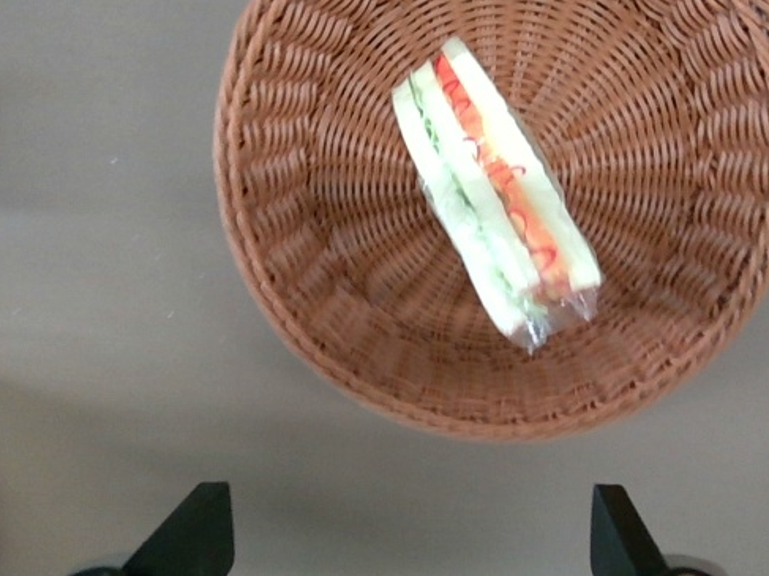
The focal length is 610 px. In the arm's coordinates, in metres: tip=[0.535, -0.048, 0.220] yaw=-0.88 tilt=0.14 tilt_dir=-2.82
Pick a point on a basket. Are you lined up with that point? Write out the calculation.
Basket: pixel (627, 29)
Going straight down, the gripper lands at: (457, 280)
Error right in the picture ≈ 0.091 m
Error up in the picture ≈ 0.136 m
Picture right, in the arm's axes = (cos(yaw), sin(yaw)) = (cos(-0.88), sin(-0.88)) = (0.637, -0.771)
Picture up, in the arm's axes = (-sin(yaw), cos(yaw)) = (0.771, 0.637)
Move = error right × picture right + error up × picture up = 0.091 × (0.637, -0.771) + 0.136 × (0.771, 0.637) = (0.163, 0.016) m
Goal = tip + move = (0.535, -0.048) + (0.163, 0.016) = (0.698, -0.032) m
Distance to move = √(0.163² + 0.016²) = 0.164 m
Lined up (within 0.02 m)? 0.164 ≥ 0.02, so no
